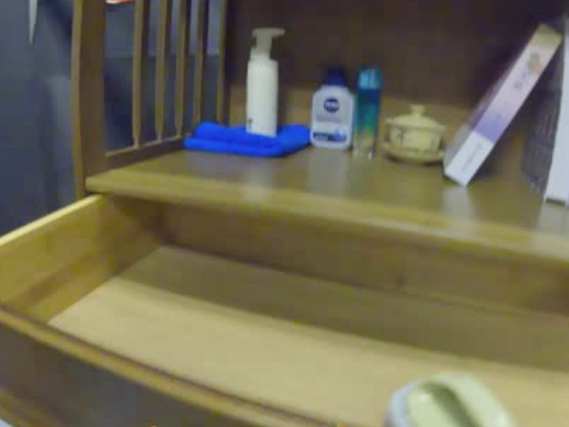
**Question:** Find a white pump bottle. Give the pixel, then the depth in m. Answer can't see it if you can't see it.
**Answer:** column 264, row 82, 0.61 m

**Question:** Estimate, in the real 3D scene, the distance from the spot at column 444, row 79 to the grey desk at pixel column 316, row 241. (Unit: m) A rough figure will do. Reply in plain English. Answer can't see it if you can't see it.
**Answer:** can't see it

**Question:** Looking at this photo, what's the depth of the small lidded pot, in m? A rough figure will do. Reply in plain English. Answer can't see it if you can't see it.
**Answer:** Maybe 0.57 m.

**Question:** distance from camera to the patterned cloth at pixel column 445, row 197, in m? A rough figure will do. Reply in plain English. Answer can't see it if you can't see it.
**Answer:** can't see it

**Question:** From this vantage point, how far off is the countertop at pixel column 390, row 200, in m? A rough figure will do. Reply in plain English. Answer can't see it if you can't see it.
**Answer:** Looks like 0.41 m.

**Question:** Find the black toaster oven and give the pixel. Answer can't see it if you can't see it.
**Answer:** can't see it

